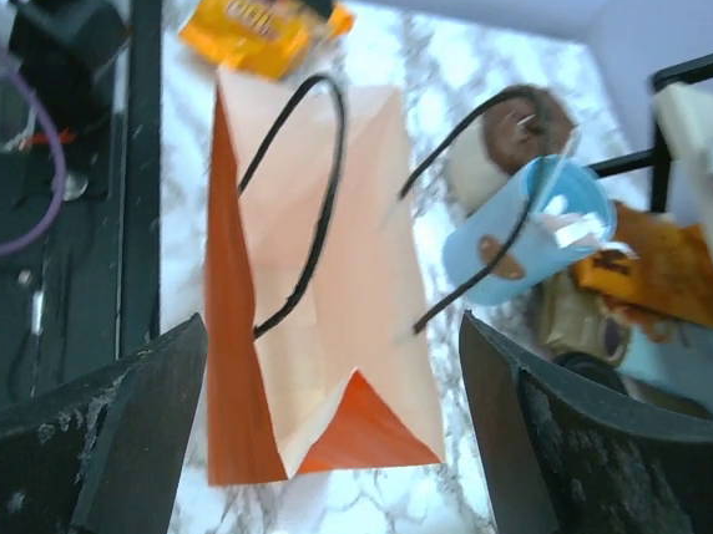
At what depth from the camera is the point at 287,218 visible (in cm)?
41.2

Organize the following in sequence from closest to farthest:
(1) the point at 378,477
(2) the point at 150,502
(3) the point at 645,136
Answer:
(2) the point at 150,502 → (1) the point at 378,477 → (3) the point at 645,136

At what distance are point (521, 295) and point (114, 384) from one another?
1.848ft

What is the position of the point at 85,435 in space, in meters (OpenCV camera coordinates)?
(-0.046, 0.029, 0.082)

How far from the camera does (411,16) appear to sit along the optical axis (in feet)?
2.458

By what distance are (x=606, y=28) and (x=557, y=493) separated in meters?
0.968

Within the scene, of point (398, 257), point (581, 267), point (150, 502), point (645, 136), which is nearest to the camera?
point (150, 502)

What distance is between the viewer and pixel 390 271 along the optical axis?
11.18 inches

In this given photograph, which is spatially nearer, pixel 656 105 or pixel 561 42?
pixel 656 105

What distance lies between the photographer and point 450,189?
24.87 inches

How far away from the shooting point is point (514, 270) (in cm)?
49.4

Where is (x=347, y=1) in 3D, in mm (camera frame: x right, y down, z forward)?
(-14, -395, 723)

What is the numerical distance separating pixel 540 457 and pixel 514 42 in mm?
856

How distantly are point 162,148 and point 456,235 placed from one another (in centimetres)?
34.2

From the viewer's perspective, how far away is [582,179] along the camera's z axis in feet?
1.637

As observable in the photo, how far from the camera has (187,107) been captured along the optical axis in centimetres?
55.5

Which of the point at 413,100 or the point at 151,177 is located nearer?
the point at 151,177

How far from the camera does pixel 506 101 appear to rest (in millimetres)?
556

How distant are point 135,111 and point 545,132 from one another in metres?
0.456

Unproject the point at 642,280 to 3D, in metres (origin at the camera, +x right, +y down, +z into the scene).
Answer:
(0.334, 0.016, 0.570)

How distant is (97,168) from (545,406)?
51.4 cm

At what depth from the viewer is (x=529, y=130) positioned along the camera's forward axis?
0.548 metres
